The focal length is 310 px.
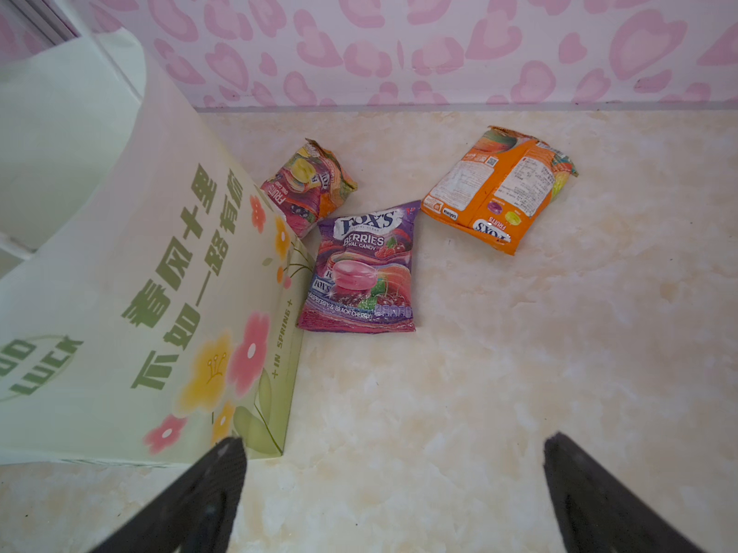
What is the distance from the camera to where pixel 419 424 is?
0.298 metres

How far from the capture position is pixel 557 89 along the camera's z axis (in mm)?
428

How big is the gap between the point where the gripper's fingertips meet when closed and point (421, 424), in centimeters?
22.4

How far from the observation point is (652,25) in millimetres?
339

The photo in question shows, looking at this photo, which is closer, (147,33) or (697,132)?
(697,132)

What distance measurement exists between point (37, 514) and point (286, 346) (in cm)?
31.9

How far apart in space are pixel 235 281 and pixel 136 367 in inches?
3.14

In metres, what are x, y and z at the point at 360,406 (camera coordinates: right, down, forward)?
(-0.007, 0.126, 0.320)

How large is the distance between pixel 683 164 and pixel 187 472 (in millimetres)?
518

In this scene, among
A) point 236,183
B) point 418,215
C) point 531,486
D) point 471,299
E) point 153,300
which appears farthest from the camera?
point 418,215

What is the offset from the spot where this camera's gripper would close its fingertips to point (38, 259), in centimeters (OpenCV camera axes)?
(-12.8, -5.7, 2.7)

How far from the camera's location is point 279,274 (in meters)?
0.308

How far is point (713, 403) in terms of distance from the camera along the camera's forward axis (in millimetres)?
245

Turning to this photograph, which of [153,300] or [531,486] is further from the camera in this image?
[531,486]

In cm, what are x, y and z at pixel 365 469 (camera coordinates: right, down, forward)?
(-0.2, 17.2, 29.5)

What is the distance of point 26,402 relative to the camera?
0.434ft

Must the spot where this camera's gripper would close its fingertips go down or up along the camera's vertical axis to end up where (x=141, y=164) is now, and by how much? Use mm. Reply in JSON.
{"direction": "up", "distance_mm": 100}

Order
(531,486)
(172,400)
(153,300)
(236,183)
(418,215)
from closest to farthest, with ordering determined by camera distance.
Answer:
(153,300) < (172,400) < (236,183) < (531,486) < (418,215)

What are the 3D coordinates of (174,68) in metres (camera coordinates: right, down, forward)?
(-0.351, -0.353, 0.593)

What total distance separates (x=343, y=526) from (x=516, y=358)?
0.712 feet

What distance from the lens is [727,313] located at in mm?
268

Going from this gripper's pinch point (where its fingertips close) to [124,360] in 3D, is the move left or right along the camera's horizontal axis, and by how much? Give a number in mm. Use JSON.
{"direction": "left", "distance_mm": 126}

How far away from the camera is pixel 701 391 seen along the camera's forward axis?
0.821 feet

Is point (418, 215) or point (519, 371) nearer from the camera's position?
point (519, 371)

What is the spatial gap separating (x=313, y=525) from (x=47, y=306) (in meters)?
0.268

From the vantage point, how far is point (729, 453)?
0.229 m

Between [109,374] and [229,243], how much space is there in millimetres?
96
